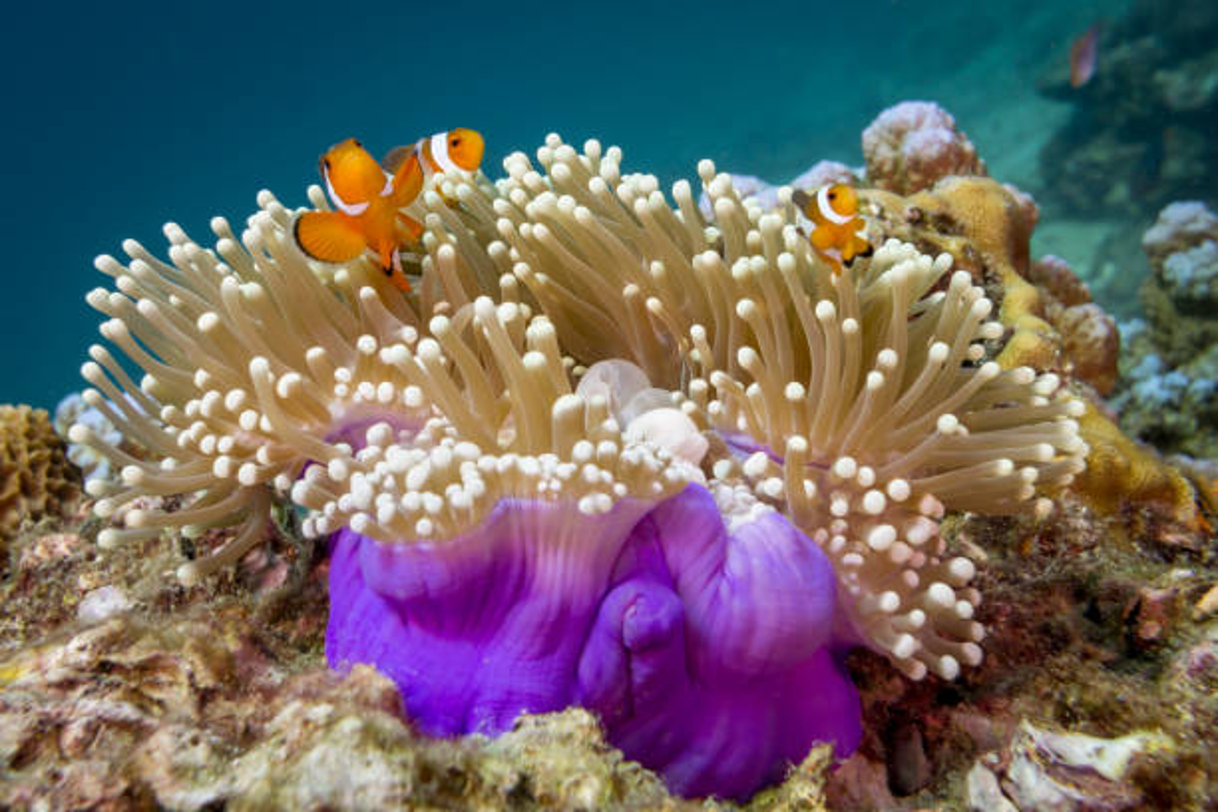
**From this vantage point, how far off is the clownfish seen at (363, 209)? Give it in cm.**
31.4

